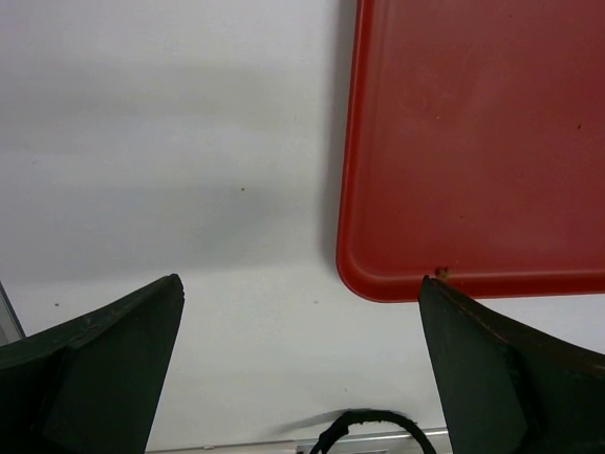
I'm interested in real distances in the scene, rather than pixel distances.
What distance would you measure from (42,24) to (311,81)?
0.11 meters

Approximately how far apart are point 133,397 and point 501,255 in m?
0.21

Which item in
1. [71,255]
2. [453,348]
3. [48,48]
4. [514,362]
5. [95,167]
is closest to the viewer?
[514,362]

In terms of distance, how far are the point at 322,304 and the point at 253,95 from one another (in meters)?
0.13

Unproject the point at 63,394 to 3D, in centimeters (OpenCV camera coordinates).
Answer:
(-4.7, 3.3, 8.1)

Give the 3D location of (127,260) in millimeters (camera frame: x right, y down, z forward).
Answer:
(-95, 18, 225)

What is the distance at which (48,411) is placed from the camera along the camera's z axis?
0.253 feet

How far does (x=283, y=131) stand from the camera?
196mm

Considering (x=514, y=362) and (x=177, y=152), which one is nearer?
(x=514, y=362)

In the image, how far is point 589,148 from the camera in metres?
0.21

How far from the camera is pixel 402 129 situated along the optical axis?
197mm

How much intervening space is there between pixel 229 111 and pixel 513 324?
5.77 inches

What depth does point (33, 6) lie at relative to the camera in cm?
16.5

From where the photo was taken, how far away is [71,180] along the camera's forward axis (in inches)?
7.91

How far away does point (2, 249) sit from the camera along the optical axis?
0.22 m

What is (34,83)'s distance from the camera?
0.18 metres

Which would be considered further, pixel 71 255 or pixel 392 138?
pixel 71 255

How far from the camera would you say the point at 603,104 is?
19.7cm

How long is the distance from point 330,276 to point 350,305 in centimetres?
2.7

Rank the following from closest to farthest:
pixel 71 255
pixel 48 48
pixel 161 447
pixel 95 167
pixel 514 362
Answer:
pixel 514 362 < pixel 48 48 < pixel 95 167 < pixel 71 255 < pixel 161 447

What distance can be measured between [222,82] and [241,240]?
0.08 meters

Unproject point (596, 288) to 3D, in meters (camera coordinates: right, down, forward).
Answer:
(0.187, 0.039, 0.251)

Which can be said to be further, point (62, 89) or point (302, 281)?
point (302, 281)
